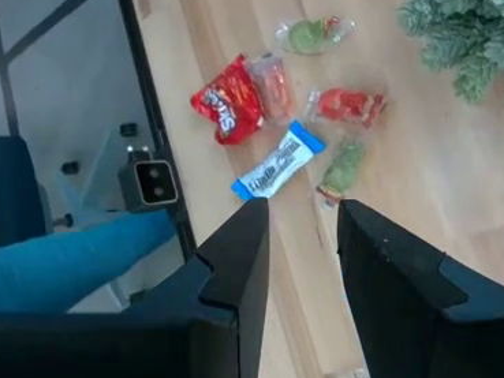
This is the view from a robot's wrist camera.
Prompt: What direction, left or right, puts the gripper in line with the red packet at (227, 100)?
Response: left

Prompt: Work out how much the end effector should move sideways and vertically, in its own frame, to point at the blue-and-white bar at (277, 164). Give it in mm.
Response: 6 left / 91 down

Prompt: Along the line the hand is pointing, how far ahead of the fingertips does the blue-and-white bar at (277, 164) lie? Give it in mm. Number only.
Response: 256

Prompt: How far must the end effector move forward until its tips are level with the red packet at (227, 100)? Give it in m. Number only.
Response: 0.30

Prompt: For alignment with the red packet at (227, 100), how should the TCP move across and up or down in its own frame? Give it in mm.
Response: 52 left / 47 down

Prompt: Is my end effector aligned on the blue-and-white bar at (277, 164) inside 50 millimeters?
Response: No

